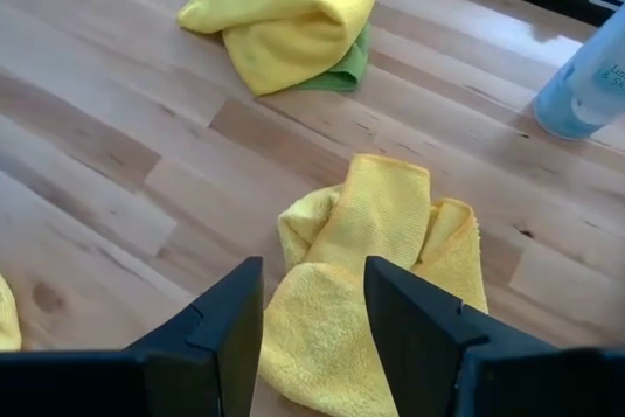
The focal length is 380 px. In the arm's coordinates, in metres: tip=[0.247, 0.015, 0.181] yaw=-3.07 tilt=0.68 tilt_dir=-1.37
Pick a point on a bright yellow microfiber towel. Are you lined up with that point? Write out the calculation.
Bright yellow microfiber towel: pixel (372, 216)
Going straight down, the gripper lands at: (323, 307)
Error right in the image ≈ 0.038 m
Error up in the image ≈ 0.066 m
Image right, in the arm's axes = (cos(yaw), sin(yaw)) = (cos(-3.07), sin(-3.07)) = (-0.997, -0.072)
Image up, in the arm's axes = (-sin(yaw), cos(yaw)) = (0.072, -0.997)
Move = error right * image right + error up * image up = 0.038 * (-0.997, -0.072) + 0.066 * (0.072, -0.997) = (-0.033, -0.069) m
Target = tip + move = (0.247, 0.015) + (-0.033, -0.069) = (0.214, -0.054) m
Distance to move = sqrt((-0.033)^2 + (-0.069)^2) = 0.076 m
Lined up (within 0.02 m)? 0.076 >= 0.02, so no
